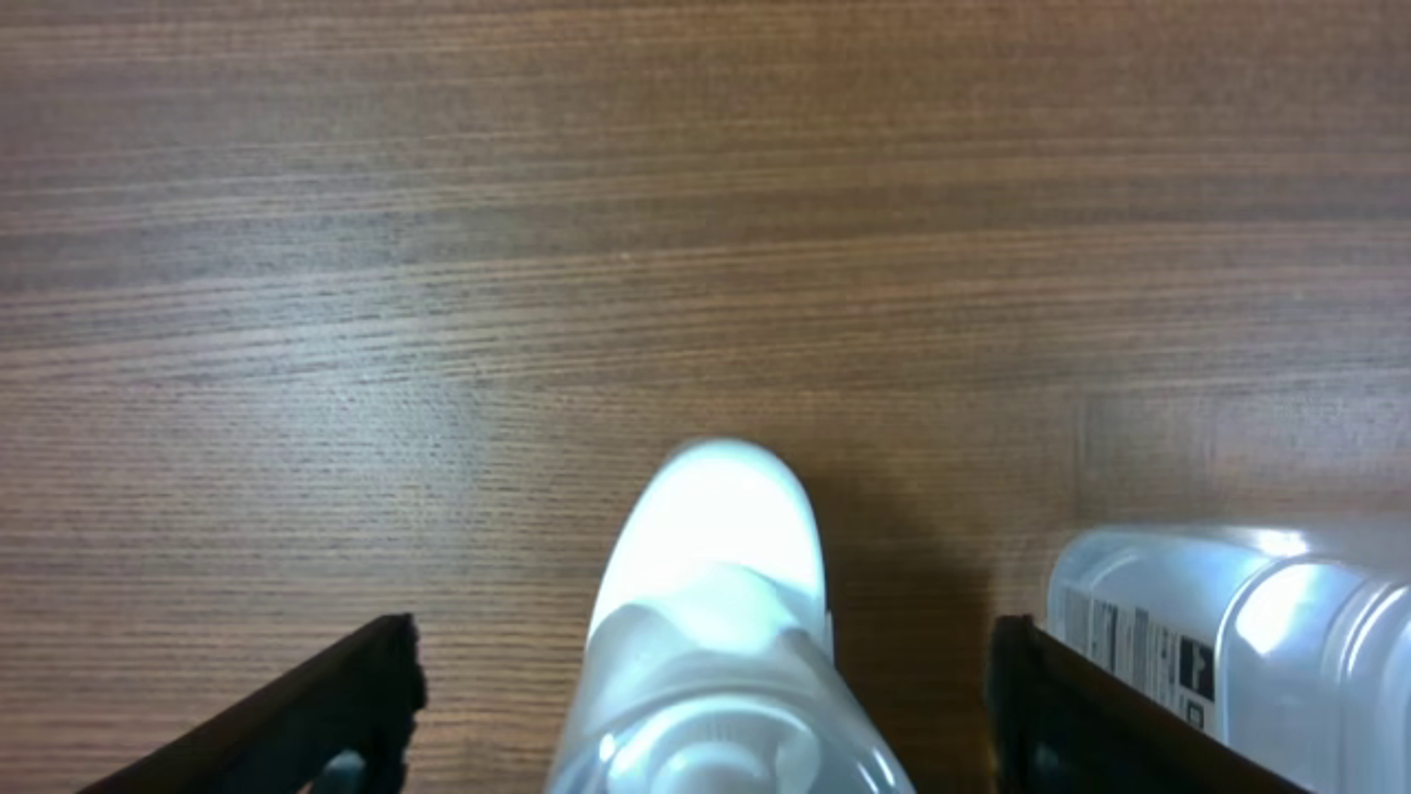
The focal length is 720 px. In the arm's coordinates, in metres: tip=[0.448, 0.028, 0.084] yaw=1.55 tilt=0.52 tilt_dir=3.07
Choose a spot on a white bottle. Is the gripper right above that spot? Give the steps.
White bottle: at (1246, 618)
Spot straight below the gripper: (691, 548)
Offset right in the image ≈ 0.093 m
Offset up in the image ≈ -0.001 m
Image right, in the arm's axes = (cos(yaw), sin(yaw)) = (cos(1.55), sin(1.55)) = (0.021, 1.000)
Image up, in the arm's axes = (-sin(yaw), cos(yaw)) = (-1.000, 0.021)
Move = offset right × image right + offset up × image up = 0.093 × (0.021, 1.000) + (-0.001) × (-1.000, 0.021) = (0.003, 0.093) m
Goal = tip + move = (0.448, 0.028) + (0.003, 0.093) = (0.451, 0.121) m
Distance to move = √(0.003² + 0.093²) = 0.093 m
Lined up (within 0.02 m)? 0.093 ≥ 0.02, so no
